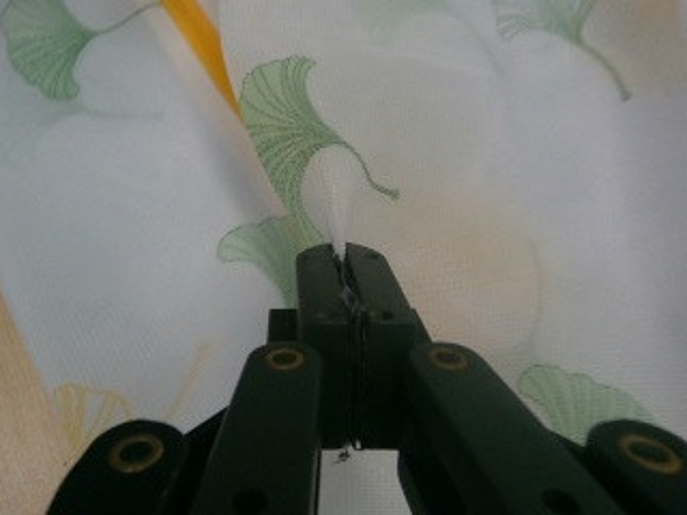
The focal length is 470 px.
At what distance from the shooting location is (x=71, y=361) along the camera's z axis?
12.5 centimetres

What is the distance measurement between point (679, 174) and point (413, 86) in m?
0.090

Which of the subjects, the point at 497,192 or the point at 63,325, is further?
the point at 497,192

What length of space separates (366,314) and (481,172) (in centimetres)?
9.2

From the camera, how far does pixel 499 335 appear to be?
13.7cm

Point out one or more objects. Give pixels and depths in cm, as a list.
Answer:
- cloth (338, 204): 13.7 cm

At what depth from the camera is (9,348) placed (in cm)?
13.6

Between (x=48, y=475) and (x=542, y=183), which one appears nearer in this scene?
(x=48, y=475)

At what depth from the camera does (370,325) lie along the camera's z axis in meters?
0.079

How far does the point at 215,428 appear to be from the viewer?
0.065 m

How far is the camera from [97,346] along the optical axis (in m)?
0.128

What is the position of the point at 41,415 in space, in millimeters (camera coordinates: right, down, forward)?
(-91, 48, 131)

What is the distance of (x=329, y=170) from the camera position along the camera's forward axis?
0.145 meters

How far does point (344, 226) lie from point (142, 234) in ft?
0.208

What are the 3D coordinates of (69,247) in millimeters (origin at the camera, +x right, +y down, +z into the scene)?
(-85, -3, 137)

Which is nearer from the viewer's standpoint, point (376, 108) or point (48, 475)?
point (48, 475)

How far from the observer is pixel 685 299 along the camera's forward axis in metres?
0.145

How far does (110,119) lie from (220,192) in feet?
0.163
